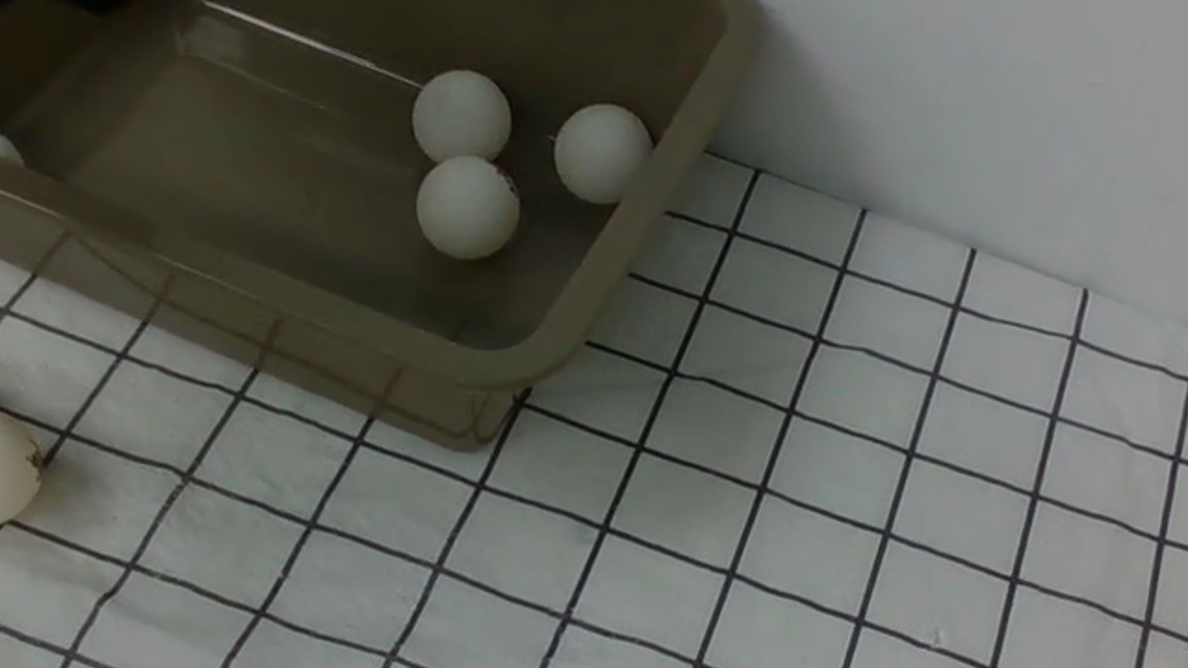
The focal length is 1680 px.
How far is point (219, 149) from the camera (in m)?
0.704
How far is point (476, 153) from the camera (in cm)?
69.1
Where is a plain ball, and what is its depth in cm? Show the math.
Position in the image: (457, 108)
Endpoints: (414, 116), (511, 116)
Span in the image = 511 - 414 = 97 px
True span ~ 4.0 cm
Depth = focal length * true span / span in the image = 1680 * 4.0 / 97 = 69.3 cm
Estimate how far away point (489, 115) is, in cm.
68.3
